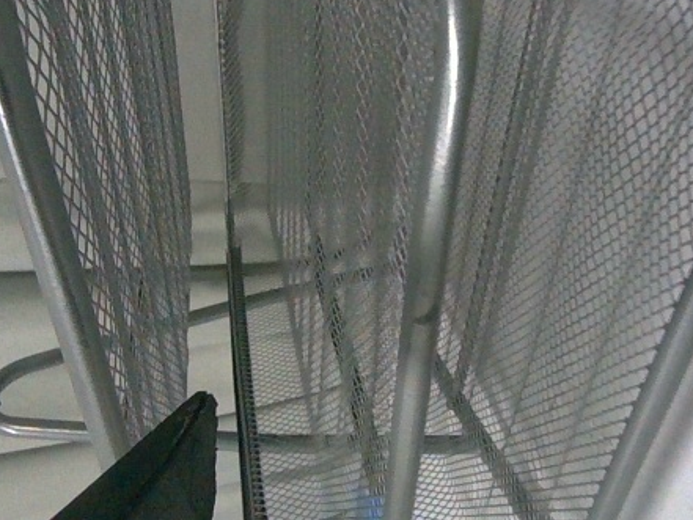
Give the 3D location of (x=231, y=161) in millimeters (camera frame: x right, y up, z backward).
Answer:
(-78, 68, -438)

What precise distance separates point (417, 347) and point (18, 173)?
0.205 ft

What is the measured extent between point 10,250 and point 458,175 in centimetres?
43.3

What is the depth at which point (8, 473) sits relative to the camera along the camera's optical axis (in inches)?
21.68

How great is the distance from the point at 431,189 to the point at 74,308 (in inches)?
2.33

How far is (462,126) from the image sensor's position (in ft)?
0.27

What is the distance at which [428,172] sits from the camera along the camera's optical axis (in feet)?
0.28

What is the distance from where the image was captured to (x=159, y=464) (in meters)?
0.08

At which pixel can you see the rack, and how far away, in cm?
(426, 184), 8.5 cm

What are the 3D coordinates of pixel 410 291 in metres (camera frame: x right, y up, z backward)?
(0.010, -0.005, -0.096)

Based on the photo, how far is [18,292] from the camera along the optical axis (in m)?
0.46

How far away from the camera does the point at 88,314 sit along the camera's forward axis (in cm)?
10.5

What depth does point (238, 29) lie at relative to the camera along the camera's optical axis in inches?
15.45

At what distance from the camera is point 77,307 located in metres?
0.10
